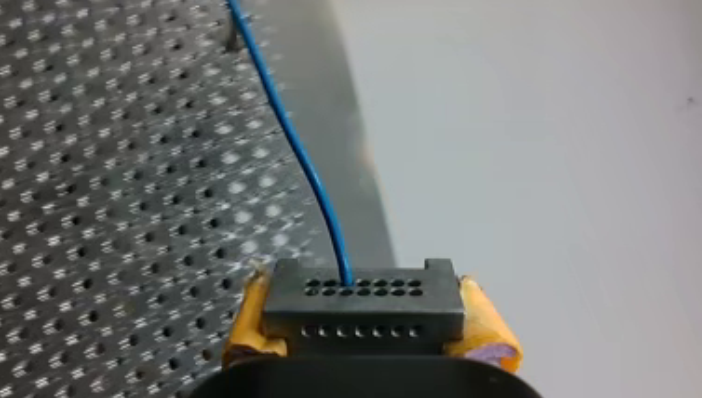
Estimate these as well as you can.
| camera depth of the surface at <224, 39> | 37.9 cm |
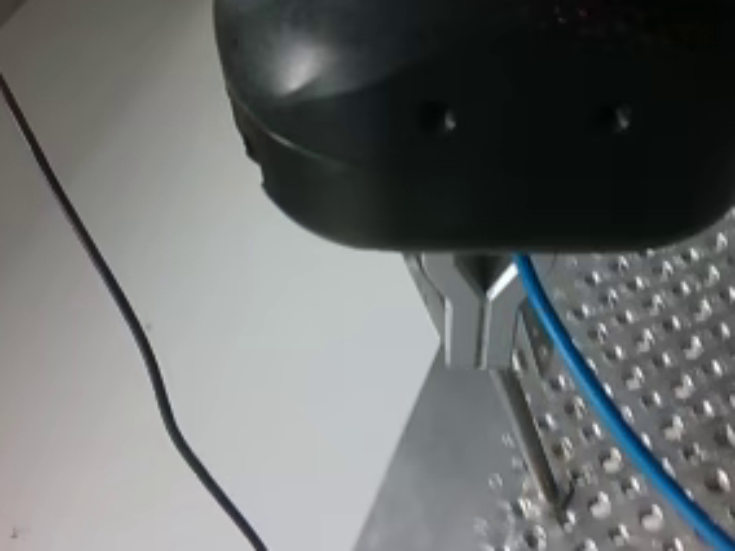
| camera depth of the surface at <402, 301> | 126.6 cm |
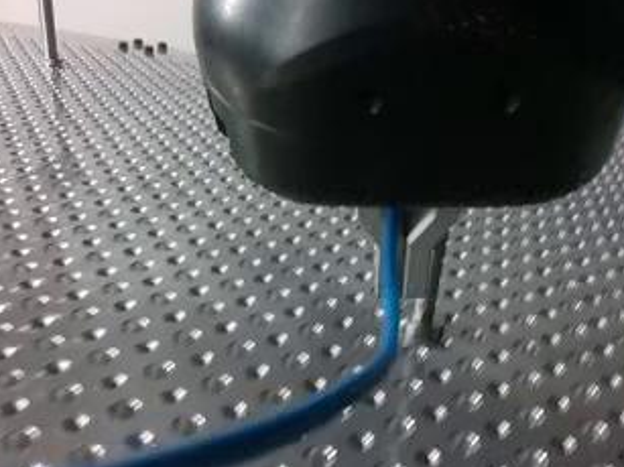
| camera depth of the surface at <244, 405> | 19.3 cm |
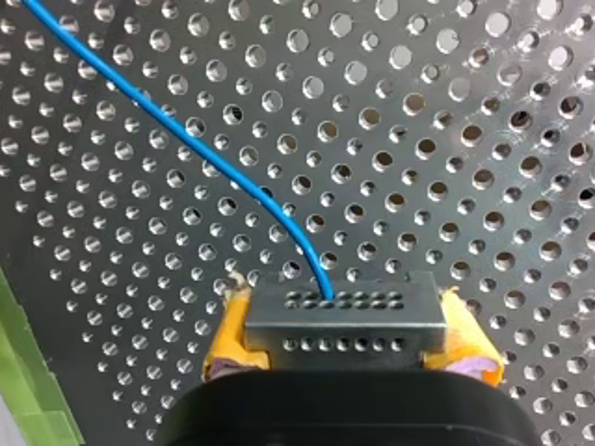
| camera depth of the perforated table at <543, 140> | 23.2 cm |
